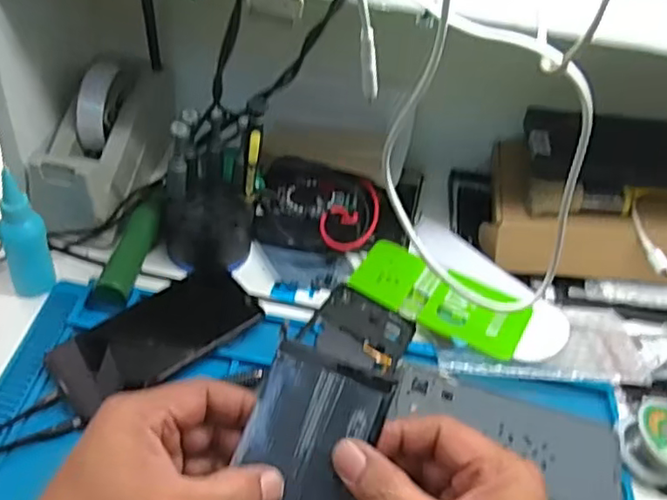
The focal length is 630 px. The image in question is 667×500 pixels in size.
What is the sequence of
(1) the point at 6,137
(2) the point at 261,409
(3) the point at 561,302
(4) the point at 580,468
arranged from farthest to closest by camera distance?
(3) the point at 561,302
(1) the point at 6,137
(4) the point at 580,468
(2) the point at 261,409

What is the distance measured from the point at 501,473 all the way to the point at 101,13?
0.59 m

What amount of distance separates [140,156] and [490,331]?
0.37m

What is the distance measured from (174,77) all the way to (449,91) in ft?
0.97

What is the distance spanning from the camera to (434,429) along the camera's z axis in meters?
0.34

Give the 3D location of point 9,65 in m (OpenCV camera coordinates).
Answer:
(-0.262, -0.149, 0.493)

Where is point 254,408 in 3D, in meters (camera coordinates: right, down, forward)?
(-0.043, 0.086, 0.341)

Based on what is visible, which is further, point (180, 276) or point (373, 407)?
point (180, 276)

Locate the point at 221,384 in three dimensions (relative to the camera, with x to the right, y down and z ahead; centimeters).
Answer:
(-6.1, 7.4, 34.1)

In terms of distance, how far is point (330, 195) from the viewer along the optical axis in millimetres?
612

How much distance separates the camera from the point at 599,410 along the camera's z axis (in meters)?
0.52

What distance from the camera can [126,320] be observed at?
2.387 feet

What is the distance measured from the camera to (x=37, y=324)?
50.7cm

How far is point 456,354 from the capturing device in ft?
1.74

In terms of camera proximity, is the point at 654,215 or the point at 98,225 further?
the point at 654,215

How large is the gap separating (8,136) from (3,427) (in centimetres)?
24.2

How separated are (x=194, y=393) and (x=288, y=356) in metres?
0.05

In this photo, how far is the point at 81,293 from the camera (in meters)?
0.53

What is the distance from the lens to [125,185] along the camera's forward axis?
0.59m

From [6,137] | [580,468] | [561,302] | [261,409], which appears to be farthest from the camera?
[561,302]

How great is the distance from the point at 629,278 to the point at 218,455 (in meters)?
0.42

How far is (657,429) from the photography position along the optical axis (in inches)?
19.00

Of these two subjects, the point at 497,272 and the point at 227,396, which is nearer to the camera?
the point at 227,396
